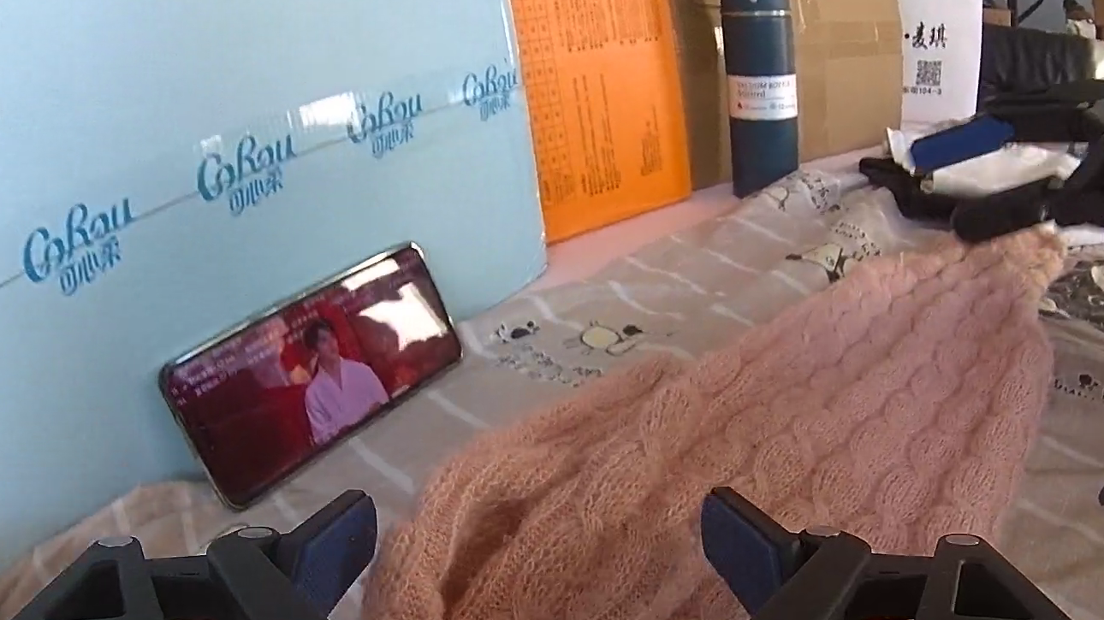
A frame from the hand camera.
**Does a 10 cm opening suffice to grasp the phone across its width?
(A) No
(B) Yes**
(B)

**Estimate how far the pink knitted sweater at pixel <883, 410> lies from the blue board at pixel <122, 132> in the physical scene.
(A) 7.8 cm
(B) 67.9 cm
(C) 33.1 cm
(D) 16.1 cm**
(C)

**Which is closer to where the photo was taken from, the phone or the blue board?
(A) the phone
(B) the blue board**
(B)

